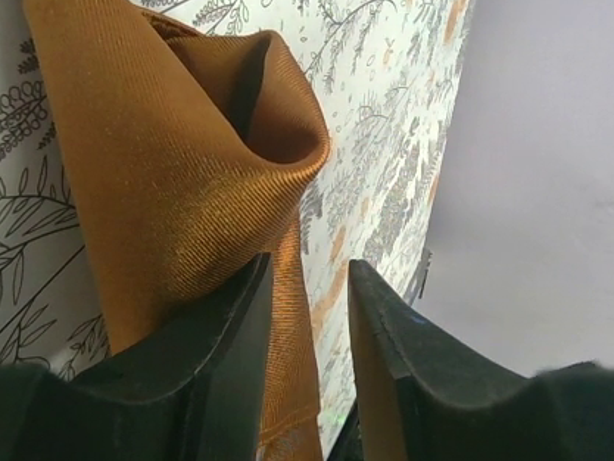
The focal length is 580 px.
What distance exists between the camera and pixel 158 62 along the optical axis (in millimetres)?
101

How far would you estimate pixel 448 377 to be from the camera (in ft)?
0.242

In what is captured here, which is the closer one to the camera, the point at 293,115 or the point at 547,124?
the point at 293,115

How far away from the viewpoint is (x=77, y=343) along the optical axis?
5.33 inches

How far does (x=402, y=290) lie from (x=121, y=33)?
60.2cm

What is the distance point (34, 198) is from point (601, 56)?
0.589 metres

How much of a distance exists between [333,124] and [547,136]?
1.469ft

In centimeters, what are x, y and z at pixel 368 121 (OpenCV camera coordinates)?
(3.4, -6.0, 31.3)

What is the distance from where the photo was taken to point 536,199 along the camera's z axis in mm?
677

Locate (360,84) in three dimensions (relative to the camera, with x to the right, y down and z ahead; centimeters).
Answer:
(2.6, -7.1, 27.7)

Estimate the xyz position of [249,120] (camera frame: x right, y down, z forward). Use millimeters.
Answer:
(-12, -23, 119)

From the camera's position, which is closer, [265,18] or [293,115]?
[293,115]

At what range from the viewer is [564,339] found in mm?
780

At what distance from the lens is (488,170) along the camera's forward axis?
67.8 centimetres

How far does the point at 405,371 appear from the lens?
0.250ft

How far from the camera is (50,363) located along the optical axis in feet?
0.422

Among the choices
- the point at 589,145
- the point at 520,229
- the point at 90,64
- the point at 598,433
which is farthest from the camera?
the point at 520,229

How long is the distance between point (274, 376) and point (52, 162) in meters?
0.098

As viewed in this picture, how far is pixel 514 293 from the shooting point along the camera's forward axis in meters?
0.778

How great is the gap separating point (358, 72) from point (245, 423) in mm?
202

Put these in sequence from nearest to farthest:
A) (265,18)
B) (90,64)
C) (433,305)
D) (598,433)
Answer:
(598,433) < (90,64) < (265,18) < (433,305)

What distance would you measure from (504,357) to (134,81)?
84.4 cm

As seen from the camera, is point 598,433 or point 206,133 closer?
point 598,433
